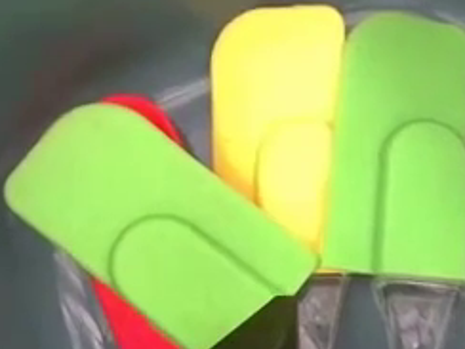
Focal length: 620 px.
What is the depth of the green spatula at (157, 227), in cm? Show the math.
Physical size: about 2.8 cm
Endpoints: (111, 285), (204, 169)
Size in the image = sqrt((204 - 111)^2 + (285 - 169)^2) = 149 px
Depth = focal length * physical size / size in the image = 620 * 2.8 / 149 = 11.7 cm
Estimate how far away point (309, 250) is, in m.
0.122
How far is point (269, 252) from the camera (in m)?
0.119
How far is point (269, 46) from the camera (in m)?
0.138
